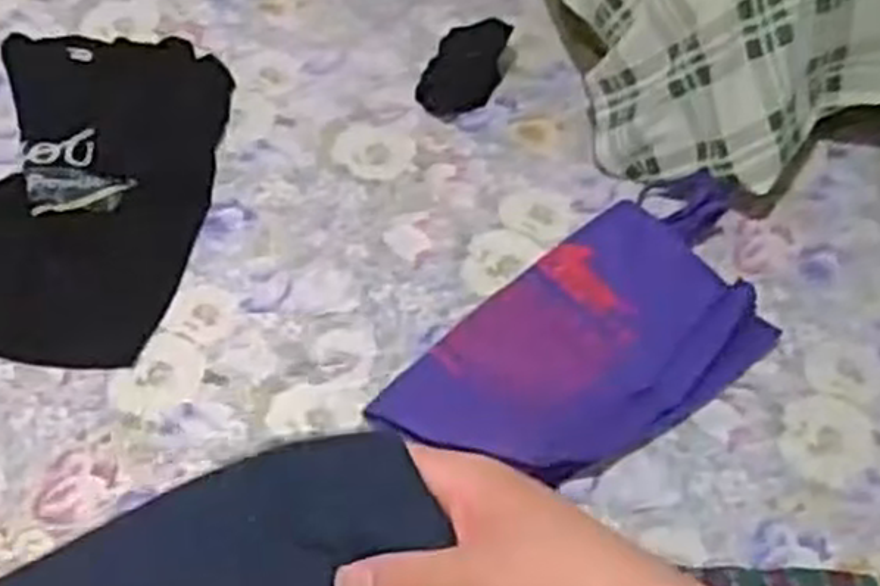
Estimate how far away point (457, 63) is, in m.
1.308
